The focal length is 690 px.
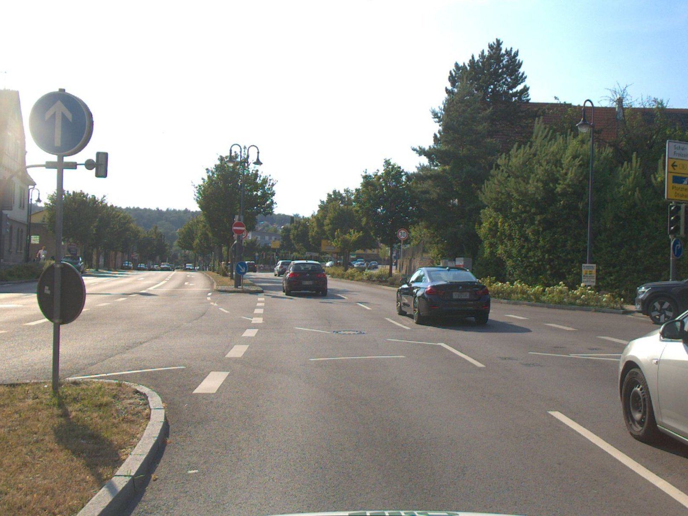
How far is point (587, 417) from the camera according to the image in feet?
22.6

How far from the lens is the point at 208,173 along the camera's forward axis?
4506 cm

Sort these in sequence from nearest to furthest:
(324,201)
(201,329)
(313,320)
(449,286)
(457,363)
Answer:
(457,363), (201,329), (449,286), (313,320), (324,201)

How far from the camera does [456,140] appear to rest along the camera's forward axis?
42.2 metres

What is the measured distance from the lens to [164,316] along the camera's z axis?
18.1m

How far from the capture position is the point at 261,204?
1700 inches

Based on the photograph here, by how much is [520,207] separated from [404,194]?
10.6m

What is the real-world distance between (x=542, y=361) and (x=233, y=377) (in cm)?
478

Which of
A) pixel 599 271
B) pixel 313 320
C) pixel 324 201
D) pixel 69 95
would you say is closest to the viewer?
pixel 69 95

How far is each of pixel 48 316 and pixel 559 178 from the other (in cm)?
2022

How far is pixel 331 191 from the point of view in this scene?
76.5 meters

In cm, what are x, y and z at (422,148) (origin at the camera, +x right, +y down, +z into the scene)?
(479, -644, 4245)

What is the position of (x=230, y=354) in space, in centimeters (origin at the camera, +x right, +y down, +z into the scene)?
(-179, 145, 1102)

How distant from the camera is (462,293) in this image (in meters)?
16.4

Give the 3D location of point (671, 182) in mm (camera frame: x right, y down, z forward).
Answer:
(10289, -2257, 21490)

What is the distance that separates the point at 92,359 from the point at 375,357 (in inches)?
167

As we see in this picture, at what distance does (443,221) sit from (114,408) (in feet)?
114

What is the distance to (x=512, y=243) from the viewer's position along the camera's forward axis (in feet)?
103

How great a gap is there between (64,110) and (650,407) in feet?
20.0

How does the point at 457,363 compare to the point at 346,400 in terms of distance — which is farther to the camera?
the point at 457,363

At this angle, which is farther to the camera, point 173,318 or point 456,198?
point 456,198

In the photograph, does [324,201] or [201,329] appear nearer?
[201,329]

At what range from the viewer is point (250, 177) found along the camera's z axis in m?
44.6
